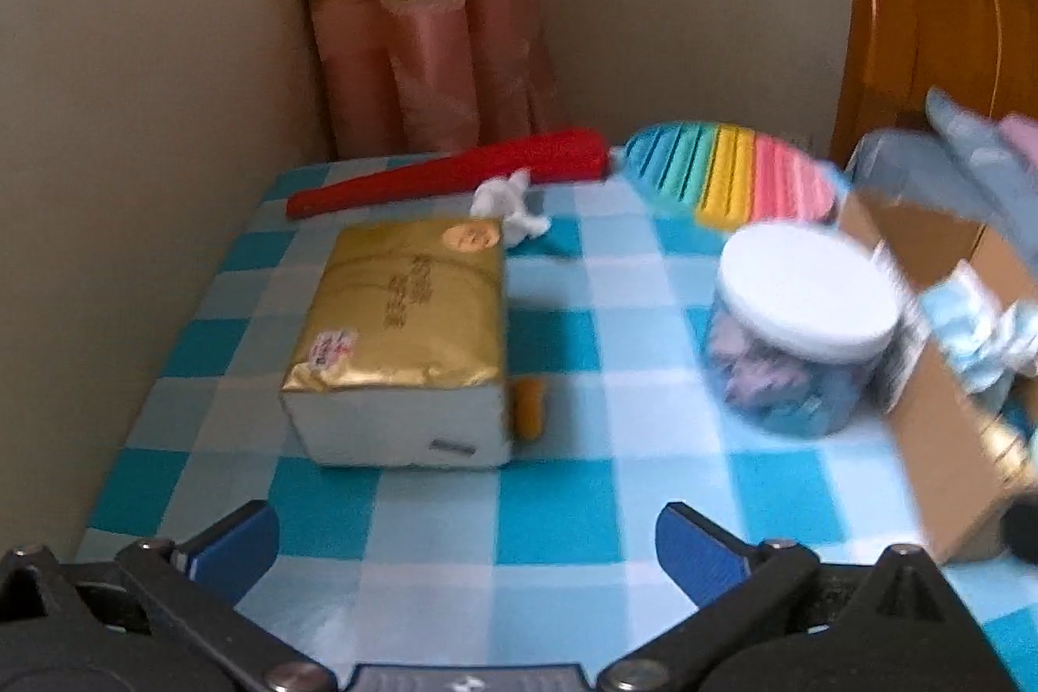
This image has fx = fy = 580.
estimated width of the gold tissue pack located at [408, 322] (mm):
95
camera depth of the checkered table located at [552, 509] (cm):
25.5
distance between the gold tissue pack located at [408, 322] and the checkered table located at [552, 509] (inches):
4.2
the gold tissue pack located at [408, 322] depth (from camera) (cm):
25.9
